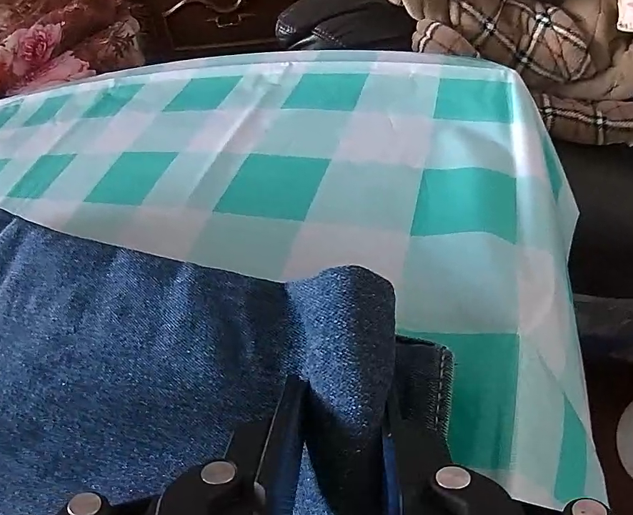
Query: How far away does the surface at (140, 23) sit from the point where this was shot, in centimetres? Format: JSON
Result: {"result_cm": 97.2}
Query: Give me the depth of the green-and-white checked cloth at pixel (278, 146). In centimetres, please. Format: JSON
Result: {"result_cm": 28.3}
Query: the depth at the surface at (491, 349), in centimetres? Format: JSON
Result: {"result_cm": 16.2}
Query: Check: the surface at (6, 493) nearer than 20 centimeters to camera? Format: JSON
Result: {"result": true}
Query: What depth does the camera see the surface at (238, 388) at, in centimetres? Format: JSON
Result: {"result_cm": 13.7}
